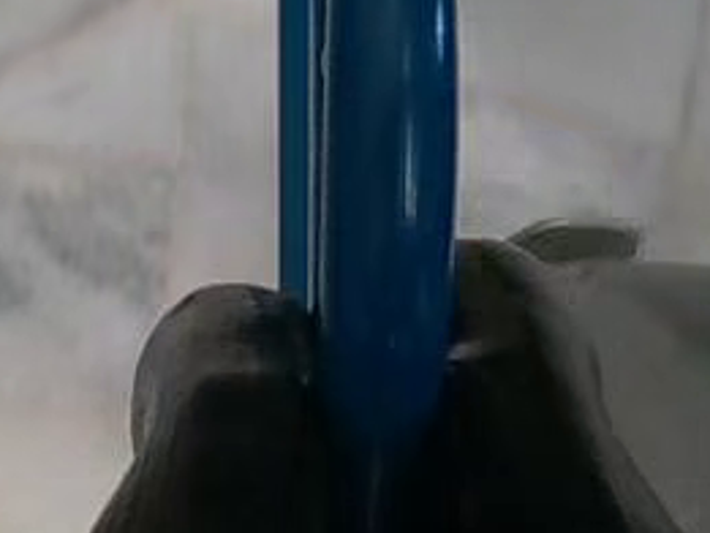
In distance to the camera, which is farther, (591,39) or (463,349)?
(591,39)

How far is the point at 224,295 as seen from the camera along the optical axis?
0.08 meters

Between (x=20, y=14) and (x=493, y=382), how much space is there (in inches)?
24.38

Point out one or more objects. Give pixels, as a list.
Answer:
- blue hanger [384, 99]

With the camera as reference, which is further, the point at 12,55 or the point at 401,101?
the point at 12,55

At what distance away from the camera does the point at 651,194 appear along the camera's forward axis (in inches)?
25.77

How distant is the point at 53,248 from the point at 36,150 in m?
0.06

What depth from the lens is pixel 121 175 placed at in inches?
25.42

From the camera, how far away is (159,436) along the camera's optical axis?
0.07 meters

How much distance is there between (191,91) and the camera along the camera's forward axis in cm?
64.2

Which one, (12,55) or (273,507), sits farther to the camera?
(12,55)

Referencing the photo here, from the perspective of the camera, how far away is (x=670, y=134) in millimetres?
652

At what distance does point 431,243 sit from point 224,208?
585 millimetres

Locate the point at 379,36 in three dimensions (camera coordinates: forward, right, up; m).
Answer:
(0.068, 0.001, 0.014)

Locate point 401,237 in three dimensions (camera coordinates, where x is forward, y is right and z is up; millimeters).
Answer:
(70, 3, 2)

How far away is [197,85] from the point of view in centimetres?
64.2

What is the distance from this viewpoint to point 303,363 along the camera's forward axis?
7.5cm
